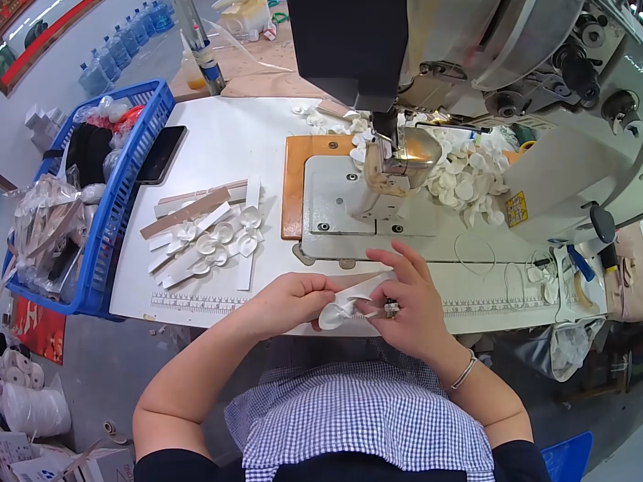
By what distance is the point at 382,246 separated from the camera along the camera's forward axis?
0.424 metres

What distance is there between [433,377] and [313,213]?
0.294 metres

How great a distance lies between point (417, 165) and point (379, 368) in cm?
30.1

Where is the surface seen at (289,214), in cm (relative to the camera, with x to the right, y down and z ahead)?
(-5.1, -4.2, 43.8)

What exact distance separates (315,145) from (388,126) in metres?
0.250

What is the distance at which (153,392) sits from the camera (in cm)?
25.4

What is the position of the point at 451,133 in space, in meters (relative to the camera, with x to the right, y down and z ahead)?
(0.247, -0.204, 0.461)

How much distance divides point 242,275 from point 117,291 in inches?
9.81

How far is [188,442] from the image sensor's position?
212mm

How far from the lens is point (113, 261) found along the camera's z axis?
447 millimetres

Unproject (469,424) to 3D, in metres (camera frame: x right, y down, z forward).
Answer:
(0.158, 0.186, 0.213)

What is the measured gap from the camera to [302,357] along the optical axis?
1.626 feet

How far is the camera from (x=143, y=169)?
0.494 meters

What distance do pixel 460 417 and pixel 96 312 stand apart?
0.608 m

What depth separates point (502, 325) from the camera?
0.363m

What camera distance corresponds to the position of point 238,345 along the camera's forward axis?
10.79 inches

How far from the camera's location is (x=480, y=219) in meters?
0.426

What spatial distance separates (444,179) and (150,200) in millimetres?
536
